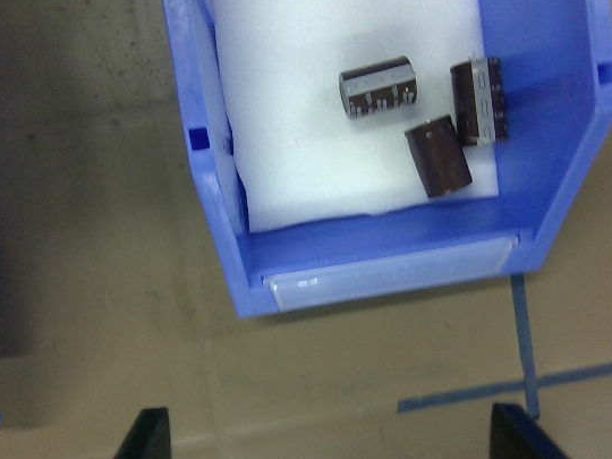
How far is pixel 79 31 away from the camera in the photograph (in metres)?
0.351

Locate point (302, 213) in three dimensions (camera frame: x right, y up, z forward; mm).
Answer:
(-3, 11, 358)

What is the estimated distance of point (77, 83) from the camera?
354 millimetres

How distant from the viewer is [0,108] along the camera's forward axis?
35.3 cm

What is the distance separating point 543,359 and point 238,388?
0.227 m

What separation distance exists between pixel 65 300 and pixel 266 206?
0.527 feet

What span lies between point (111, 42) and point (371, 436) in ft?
1.110

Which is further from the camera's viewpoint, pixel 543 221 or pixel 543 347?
pixel 543 347

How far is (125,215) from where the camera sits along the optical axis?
1.200 feet

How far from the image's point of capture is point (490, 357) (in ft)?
1.283

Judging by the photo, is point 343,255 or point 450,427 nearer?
point 343,255

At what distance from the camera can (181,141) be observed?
36.3cm

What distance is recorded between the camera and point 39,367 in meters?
0.374

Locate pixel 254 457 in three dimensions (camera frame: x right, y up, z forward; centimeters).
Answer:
(-3.9, -17.0, 39.1)

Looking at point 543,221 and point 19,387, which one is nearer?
point 543,221

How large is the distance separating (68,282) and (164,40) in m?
0.183

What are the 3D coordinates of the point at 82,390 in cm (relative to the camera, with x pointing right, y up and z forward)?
(-16.3, -11.8, 37.8)

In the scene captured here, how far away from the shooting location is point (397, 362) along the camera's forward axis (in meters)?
0.388

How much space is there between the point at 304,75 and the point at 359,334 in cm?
18.8

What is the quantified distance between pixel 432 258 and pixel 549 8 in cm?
14.3

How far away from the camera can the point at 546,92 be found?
0.285 meters
